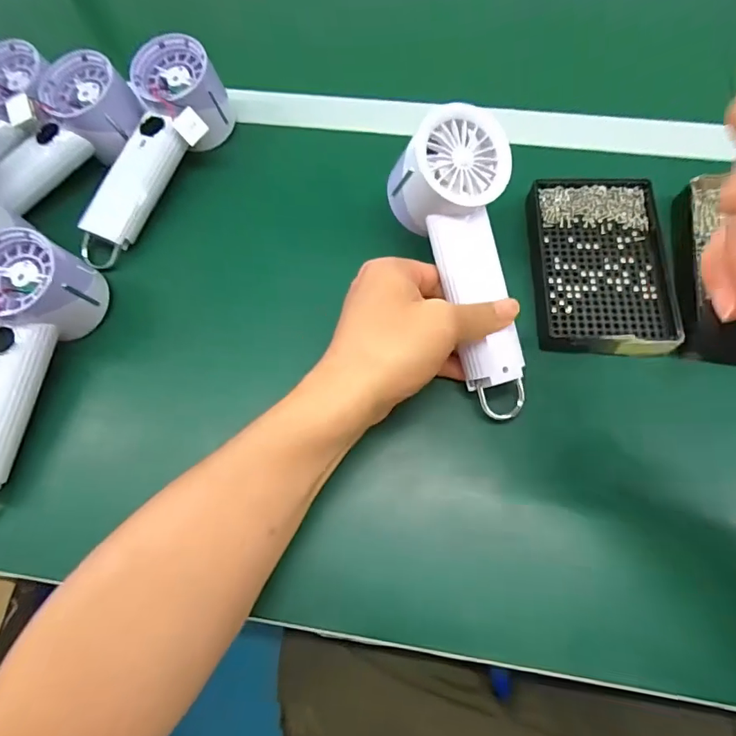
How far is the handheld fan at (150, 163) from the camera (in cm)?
38.0
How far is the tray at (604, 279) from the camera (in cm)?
34.0
